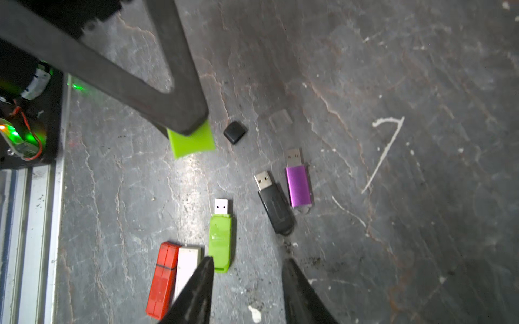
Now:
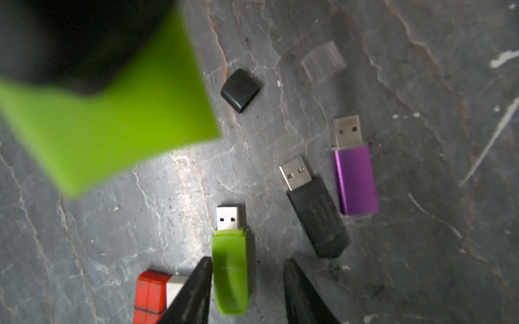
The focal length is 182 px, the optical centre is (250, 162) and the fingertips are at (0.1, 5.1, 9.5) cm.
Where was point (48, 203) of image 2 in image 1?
[110, 194]
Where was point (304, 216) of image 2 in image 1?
[267, 205]
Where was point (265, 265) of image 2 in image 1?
[243, 240]
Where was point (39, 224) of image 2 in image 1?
[101, 208]
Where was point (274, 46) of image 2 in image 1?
[255, 110]
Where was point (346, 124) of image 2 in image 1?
[292, 152]
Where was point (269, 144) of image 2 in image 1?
[249, 163]
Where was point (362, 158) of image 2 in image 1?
[300, 172]
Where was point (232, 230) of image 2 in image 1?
[223, 214]
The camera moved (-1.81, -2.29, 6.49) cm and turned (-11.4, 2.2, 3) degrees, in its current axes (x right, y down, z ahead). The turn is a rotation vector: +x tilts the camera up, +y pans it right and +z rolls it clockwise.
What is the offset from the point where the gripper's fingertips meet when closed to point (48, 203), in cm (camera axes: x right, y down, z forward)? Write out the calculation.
In image 1: (110, 194)
Lens distortion: small
Without the rotation = (110, 194) rotated by (11.4, -2.2, -3) degrees = (102, 165)
Shift in x = 102 - 48 = 54 px
Pixels from centre = 102 - 250 = -148 px
Depth = (focal length * move right - pixels from centre * move ahead) / shift = (182 * (-1.81) - (-148) * 6.49) / 54 = (-329.42 - (-960.52)) / 54 = 631.1 / 54 = 11.7 cm
Right of the camera = (x - centre x) * depth / focal length = (48 - 250) * 11.7 / 182 = -13.0 cm
Down from the camera = (y - centre y) * depth / focal length = (203 - 162) * 11.7 / 182 = 2.6 cm
Offset = (right, down, depth) - fingertips = (-13.0, 2.6, 11.7) - (0.1, 5.1, 9.5) = (-13.1, -2.5, 2.2) cm
Is that point where the fingertips would close? no
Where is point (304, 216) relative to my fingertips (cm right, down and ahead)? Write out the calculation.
In image 1: (267, 205)
Lens distortion: small
Without the rotation = (267, 205) rotated by (11.4, -2.2, -3) degrees = (261, 167)
Shift in y = 167 - 216 = -49 px
Pixels from centre = 167 - 162 = 5 px
Depth = (focal length * move down - pixels from centre * move ahead) / shift = (182 * (-2.29) - 5 * 6.49) / (-49) = (-416.78 - 32.45) / (-49) = -449.23 / (-49) = 9.2 cm
Right of the camera = (x - centre x) * depth / focal length = (304 - 250) * 9.2 / 182 = 2.7 cm
Down from the camera = (y - centre y) * depth / focal length = (216 - 162) * 9.2 / 182 = 2.7 cm
Offset = (right, down, depth) - fingertips = (2.7, 2.7, 9.2) - (0.1, 5.1, 9.5) = (2.6, -2.4, -0.3) cm
Is that point where the fingertips would close? no
